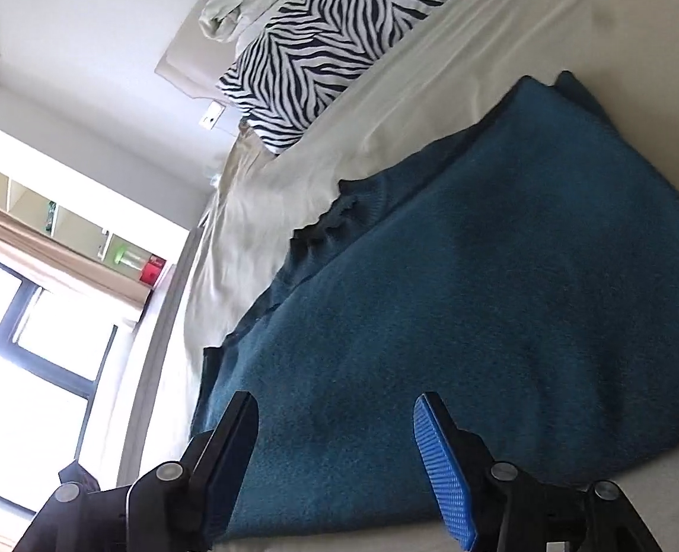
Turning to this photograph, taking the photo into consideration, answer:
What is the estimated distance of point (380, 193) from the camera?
1.046 ft

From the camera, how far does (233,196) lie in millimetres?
906

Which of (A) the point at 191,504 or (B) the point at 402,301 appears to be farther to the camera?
(B) the point at 402,301

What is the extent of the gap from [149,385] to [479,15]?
1569 mm

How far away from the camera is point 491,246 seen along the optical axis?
0.194 m

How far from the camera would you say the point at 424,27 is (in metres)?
0.471

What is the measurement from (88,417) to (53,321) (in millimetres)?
708

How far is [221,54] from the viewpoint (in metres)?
1.437

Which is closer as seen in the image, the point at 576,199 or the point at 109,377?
the point at 576,199

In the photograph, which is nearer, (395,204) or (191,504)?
(191,504)

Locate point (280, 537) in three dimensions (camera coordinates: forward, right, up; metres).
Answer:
(0.204, -0.040, -0.178)

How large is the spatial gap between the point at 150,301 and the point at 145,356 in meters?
0.860

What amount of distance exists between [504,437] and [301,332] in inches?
8.02

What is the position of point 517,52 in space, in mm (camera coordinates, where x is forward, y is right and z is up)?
(258, 159, 204)

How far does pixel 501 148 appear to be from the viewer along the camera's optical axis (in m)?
0.218

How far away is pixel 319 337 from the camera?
28.6 cm

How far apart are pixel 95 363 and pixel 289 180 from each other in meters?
2.288

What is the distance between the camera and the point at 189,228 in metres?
1.997

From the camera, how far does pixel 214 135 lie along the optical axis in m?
1.920

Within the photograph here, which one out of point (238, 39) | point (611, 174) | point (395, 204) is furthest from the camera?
point (238, 39)

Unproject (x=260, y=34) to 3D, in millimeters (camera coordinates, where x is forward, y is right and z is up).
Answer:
(668, -168, 533)

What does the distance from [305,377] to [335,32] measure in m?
0.631

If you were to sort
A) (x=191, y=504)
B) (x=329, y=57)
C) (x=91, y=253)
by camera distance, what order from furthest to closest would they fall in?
1. (x=91, y=253)
2. (x=329, y=57)
3. (x=191, y=504)
